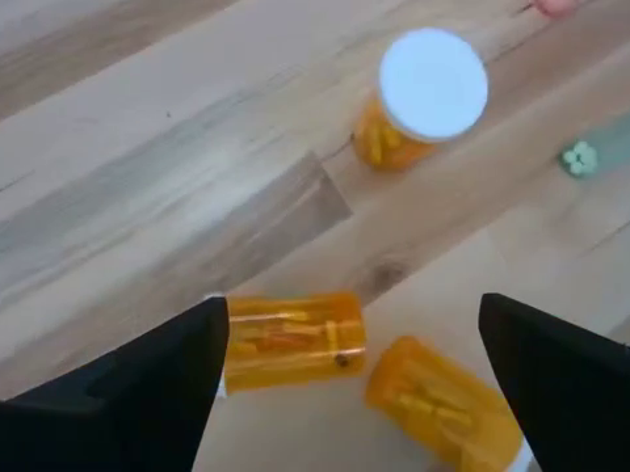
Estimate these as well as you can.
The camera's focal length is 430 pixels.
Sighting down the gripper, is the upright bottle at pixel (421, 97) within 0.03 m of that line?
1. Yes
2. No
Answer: 2. No
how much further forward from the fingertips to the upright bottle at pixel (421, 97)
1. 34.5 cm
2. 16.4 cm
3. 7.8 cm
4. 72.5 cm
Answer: 3. 7.8 cm
